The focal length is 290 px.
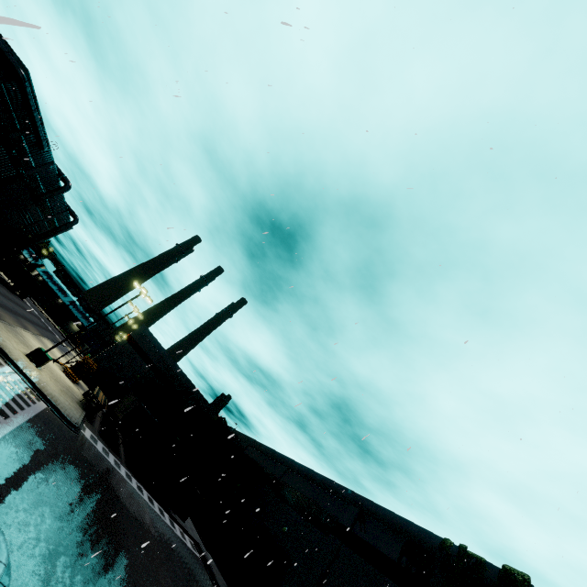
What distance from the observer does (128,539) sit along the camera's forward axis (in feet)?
47.1

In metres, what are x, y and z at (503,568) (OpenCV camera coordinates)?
(10.67, 13.99, 14.95)

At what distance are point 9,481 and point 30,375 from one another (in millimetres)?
13751

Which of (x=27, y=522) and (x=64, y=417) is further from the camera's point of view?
(x=64, y=417)

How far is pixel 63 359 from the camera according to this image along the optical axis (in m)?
42.2

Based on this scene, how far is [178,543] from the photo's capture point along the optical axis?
71.8 feet

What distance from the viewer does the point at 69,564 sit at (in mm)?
8953

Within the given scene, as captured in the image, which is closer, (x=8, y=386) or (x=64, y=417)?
(x=8, y=386)

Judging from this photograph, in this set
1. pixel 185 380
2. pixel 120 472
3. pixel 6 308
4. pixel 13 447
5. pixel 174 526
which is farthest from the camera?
pixel 185 380

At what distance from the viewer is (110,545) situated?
1224 cm

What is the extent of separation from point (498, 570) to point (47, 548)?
20047mm

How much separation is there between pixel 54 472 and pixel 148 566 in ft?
20.8

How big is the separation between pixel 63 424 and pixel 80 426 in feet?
11.0

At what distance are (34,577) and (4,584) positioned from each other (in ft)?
4.36

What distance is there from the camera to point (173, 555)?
18.7 m

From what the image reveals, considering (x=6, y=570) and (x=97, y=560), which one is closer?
(x=6, y=570)

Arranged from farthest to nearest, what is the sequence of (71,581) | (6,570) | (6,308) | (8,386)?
(6,308), (8,386), (71,581), (6,570)

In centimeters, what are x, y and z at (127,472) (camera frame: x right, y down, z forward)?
(-1408, 1524, 2495)

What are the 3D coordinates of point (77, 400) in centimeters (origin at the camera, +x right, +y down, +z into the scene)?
(-2059, 1019, 2798)

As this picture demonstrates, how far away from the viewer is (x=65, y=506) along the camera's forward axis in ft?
37.4

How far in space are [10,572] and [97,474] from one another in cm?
1295

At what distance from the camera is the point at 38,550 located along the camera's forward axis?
27.1 ft

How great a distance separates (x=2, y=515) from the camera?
8.05 meters
